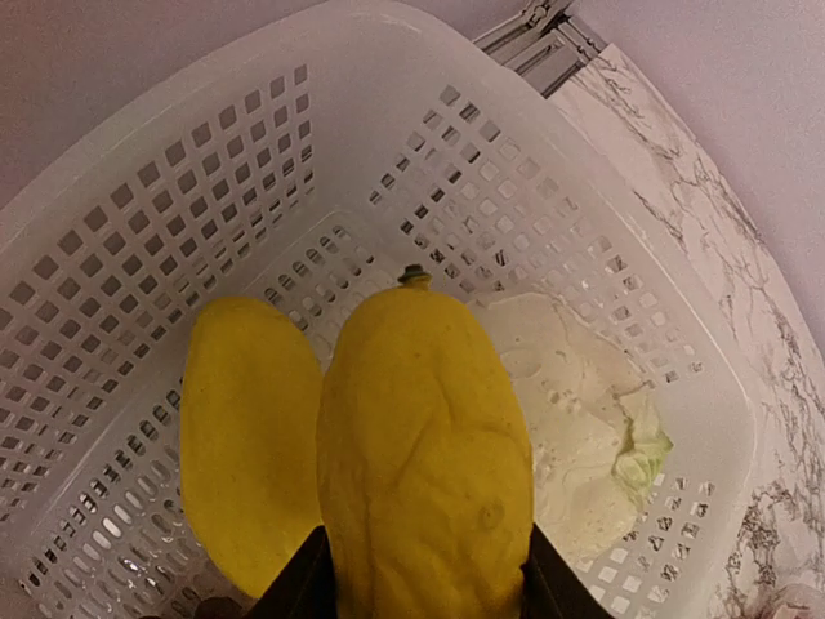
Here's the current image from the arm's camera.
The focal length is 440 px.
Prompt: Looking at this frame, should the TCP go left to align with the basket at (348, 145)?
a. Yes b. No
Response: a. Yes

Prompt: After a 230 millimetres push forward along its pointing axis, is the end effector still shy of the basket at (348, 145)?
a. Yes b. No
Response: b. No

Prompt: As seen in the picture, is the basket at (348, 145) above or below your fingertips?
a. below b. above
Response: b. above

